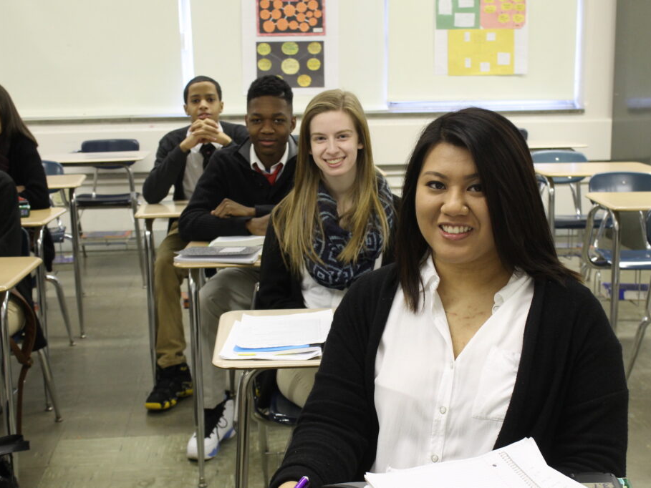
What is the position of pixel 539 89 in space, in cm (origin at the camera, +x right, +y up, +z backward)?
(177, 128, -644)

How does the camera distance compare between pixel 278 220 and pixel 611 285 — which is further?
pixel 611 285

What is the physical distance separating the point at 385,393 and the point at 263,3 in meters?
5.41

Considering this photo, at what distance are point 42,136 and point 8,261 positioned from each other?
13.2ft

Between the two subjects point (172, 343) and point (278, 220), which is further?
point (172, 343)

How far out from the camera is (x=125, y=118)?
20.7 ft

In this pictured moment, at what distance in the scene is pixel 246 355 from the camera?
68.7 inches

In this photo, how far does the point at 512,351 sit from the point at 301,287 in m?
1.13

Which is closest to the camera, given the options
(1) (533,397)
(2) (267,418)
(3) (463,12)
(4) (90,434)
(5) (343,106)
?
(1) (533,397)

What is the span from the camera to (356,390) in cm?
128

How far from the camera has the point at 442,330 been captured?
125cm

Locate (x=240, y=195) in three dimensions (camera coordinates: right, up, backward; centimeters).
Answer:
(-33, 19, -308)

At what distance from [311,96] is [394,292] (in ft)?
16.9

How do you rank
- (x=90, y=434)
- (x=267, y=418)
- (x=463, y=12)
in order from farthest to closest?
(x=463, y=12)
(x=90, y=434)
(x=267, y=418)

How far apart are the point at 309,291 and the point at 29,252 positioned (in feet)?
4.77

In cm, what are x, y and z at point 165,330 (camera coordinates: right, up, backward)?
(-65, -35, -318)

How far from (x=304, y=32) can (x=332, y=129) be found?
4.15 metres

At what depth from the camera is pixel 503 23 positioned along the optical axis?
6.23 metres

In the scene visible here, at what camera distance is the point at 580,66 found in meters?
6.42

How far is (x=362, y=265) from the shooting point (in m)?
2.22

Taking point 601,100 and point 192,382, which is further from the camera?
point 601,100

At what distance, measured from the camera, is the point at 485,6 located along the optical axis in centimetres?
619

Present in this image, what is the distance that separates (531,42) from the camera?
632 centimetres
